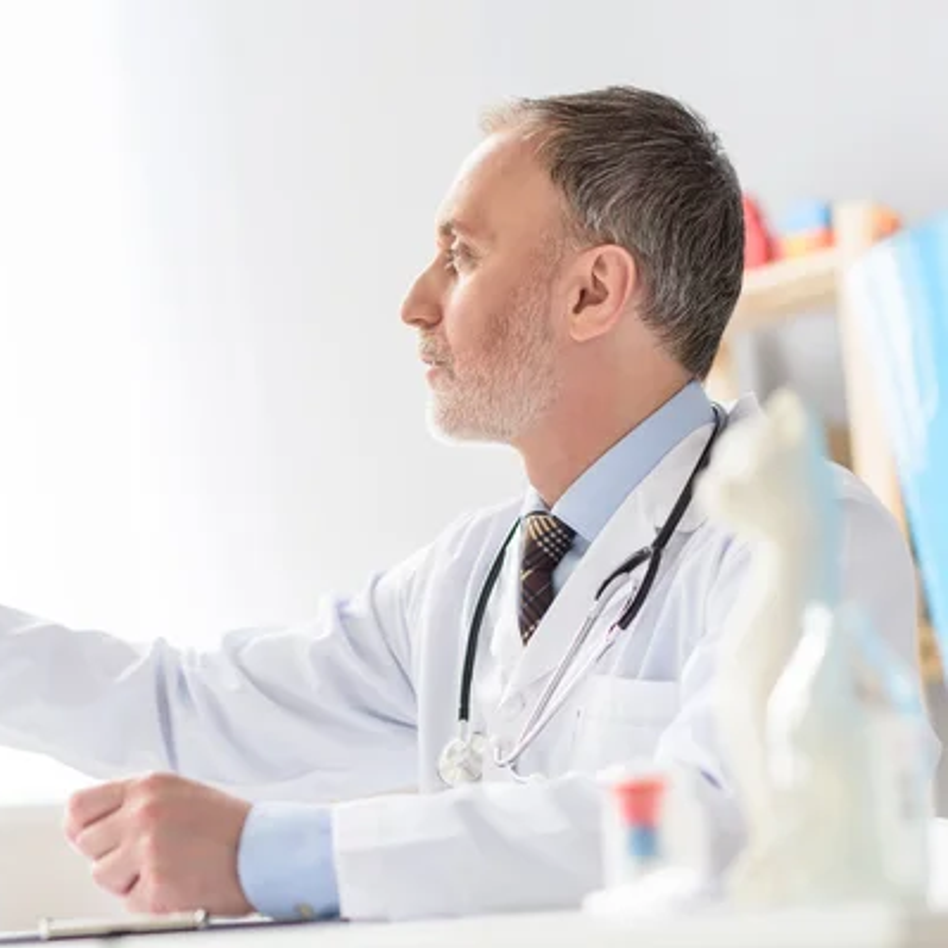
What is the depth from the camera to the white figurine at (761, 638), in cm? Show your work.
Edges: (767, 401), (795, 899)
Actual size parallel to the image plane ≈ 22.1 cm
Apparent size = √((795 − 767)² + (899 − 401)²) = 499 px
Focal length ≈ 3130 px
Distance = focal length × actual size ÷ apparent size = 3130 × 22.1 ÷ 499 = 138.6 cm
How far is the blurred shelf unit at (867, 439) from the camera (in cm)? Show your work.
Edges: (930, 222), (927, 678)
Actual size parallel to the image plane ≈ 36.3 cm
Apparent size = √((930 − 927)² + (678 − 222)²) = 456 px
Distance = focal length × actual size ÷ apparent size = 3130 × 36.3 ÷ 456 = 249.2 cm
